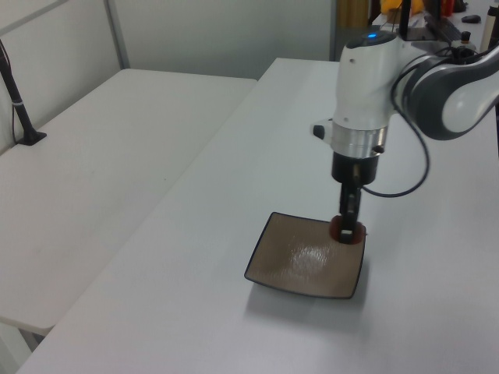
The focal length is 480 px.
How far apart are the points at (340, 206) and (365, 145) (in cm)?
13.2
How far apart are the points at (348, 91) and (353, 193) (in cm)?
17.4
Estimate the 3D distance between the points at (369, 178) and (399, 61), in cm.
18.9
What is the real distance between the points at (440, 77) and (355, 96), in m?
0.12
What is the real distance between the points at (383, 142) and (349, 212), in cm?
12.3
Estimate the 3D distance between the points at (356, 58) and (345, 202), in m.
0.24
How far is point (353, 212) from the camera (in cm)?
77.2
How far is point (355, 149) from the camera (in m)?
0.74
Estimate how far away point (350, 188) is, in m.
0.78
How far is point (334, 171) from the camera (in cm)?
79.3
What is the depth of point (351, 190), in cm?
78.3
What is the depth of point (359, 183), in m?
0.78
